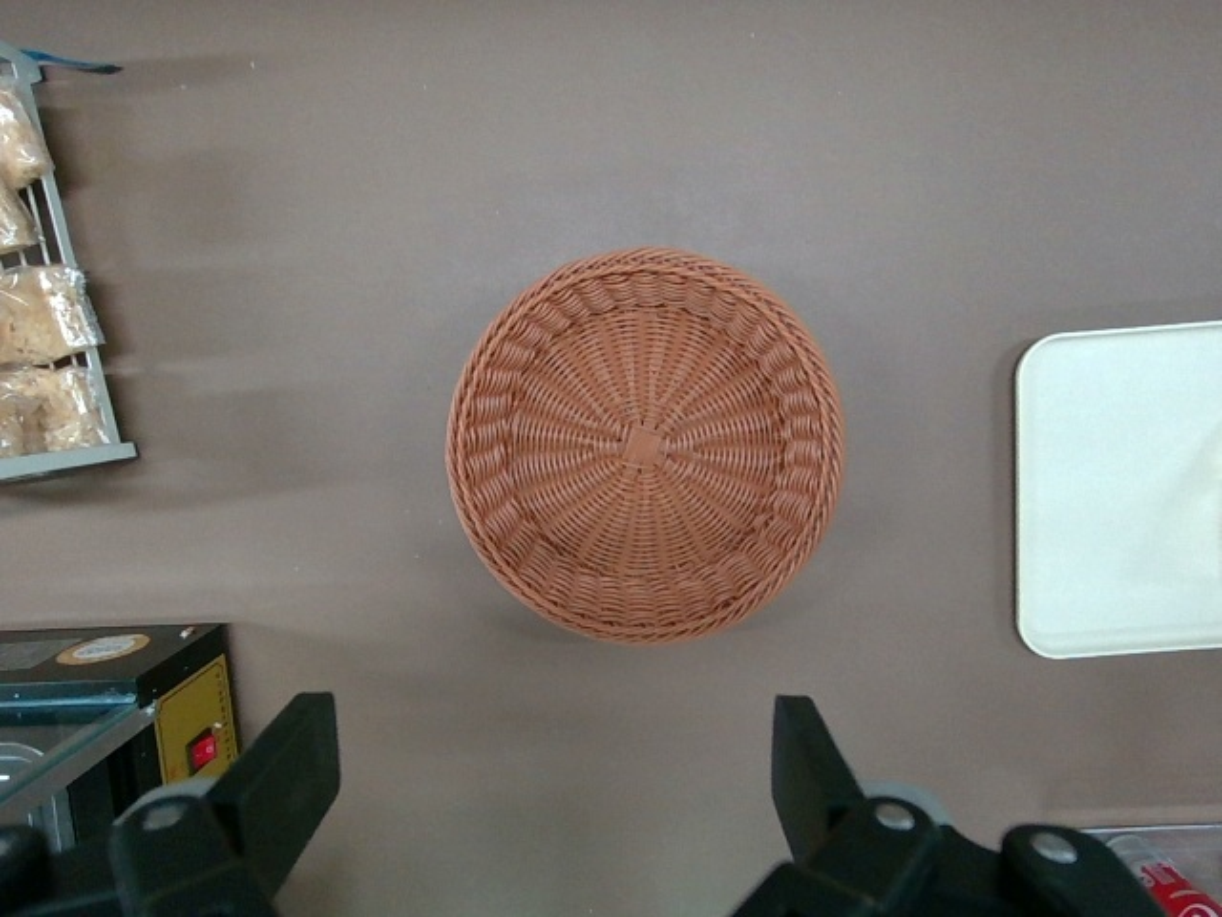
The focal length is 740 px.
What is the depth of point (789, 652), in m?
0.623
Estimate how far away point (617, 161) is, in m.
0.572
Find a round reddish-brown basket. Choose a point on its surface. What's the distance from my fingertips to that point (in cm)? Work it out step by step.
Where the fingertips would meet: pixel (561, 705), depth: about 16.3 cm
Round reddish-brown basket: pixel (646, 440), depth: about 58.8 cm
Forward = object depth - fingertip depth = 58.8 - 16.3 = 42.5 cm
Right of the fingertips: about 3.6 cm
Down from the fingertips: about -7.5 cm
Total distance = sqrt(forward^2 + right^2 + down^2) = sqrt(42.5^2 + 3.6^2 + (-7.5)^2) = 43.3 cm
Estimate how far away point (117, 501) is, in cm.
62.1
